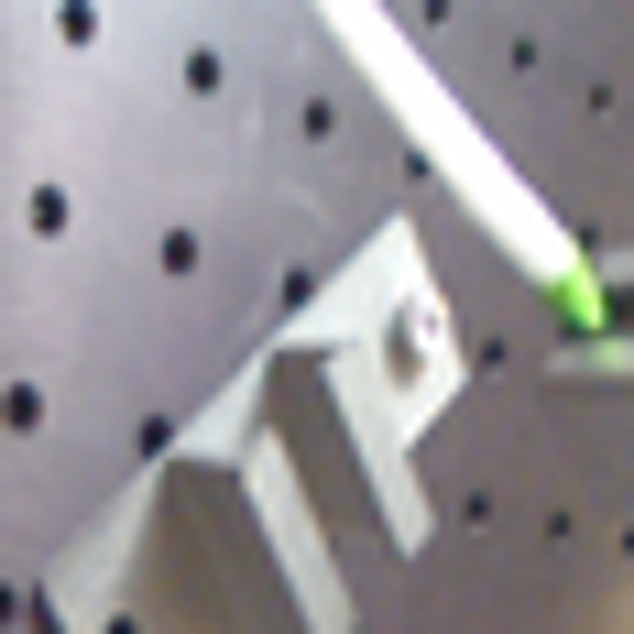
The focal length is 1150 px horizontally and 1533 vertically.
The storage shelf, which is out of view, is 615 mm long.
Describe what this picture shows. A blurry close-up shows a pale bracket-like part with prongs and a hole, next to a white rod with a green tip, against a grey surface dotted with dark holes.
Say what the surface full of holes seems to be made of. Metal, by the look of it
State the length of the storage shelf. The storage shelf is 615 mm long.
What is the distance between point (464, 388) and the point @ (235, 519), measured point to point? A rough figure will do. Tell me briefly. My estimate is 3 inches.
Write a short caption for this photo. Pale pronged part and green-tipped rod over perforated surface
